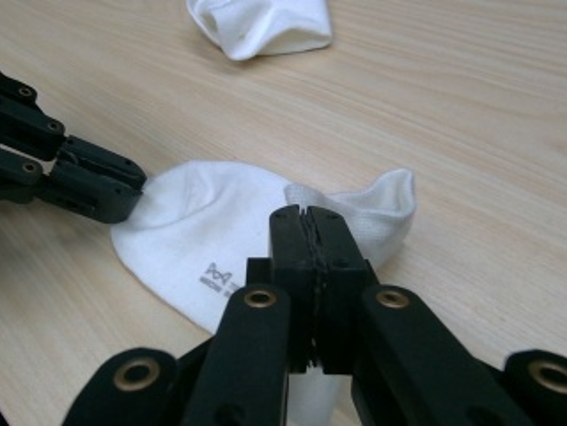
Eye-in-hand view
Prompt: For this image, determine the depth of the spot at pixel column 479, row 260. (in millimetres) Roughly is fine. Digits only.
Response: 163

Prompt: The spot at pixel column 233, row 128 or the spot at pixel column 332, row 348: which one is farther away from the camera?
Response: spot at pixel column 233, row 128

Prompt: What distance separates the spot at pixel column 332, row 348 from the spot at pixel column 555, row 217 (millimetres)? Roughly is fine. Digits only.
Response: 146

Prompt: From this vantage point, how far off is the spot at pixel column 68, row 226 (millimetres)? Roughly is fine. Digits only.
Response: 199

Prompt: From this vantage point, how far off is the spot at pixel column 100, row 320 (millimetres)? Roughly is fine. Digits only.
Response: 169

Prompt: Please report the distance between the lens and the spot at pixel column 555, row 217. (in millimetres) Roughly is fine. Digits only.
Response: 169

